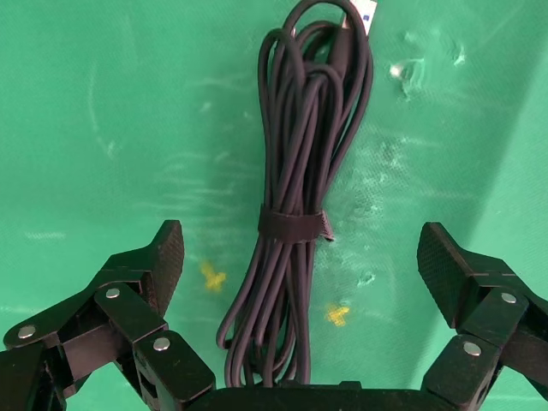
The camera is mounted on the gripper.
Looking through the camera, pixel [369, 267] is about 0.17 m away.
From the lens, pixel [341, 312] is about 0.18 m away.
Between pixel [17, 347] and pixel [193, 80], the object deeper in the scene is pixel [193, 80].
Pixel [304, 37] is at a depth of 0.14 m.
From the lens, pixel [368, 115] is about 0.15 m away.
